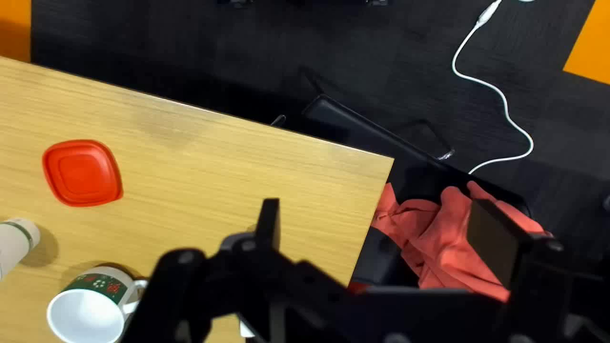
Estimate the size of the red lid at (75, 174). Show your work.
Physical span ≈ 11.7 cm
Opposite edges: (47, 181), (117, 165)
Span in the image = sqrt((117 - 47)^2 + (181 - 165)^2) = 72 px
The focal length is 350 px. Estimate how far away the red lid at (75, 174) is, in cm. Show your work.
Depth = focal length * physical span / span in the image = 350 * 11.7 / 72 = 56.9 cm
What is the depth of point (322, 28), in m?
1.24
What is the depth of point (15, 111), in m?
0.55
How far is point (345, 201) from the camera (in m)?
0.62
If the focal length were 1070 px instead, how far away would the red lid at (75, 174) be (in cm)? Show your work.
Depth = focal length * physical span / span in the image = 1070 * 11.7 / 72 = 173.9 cm
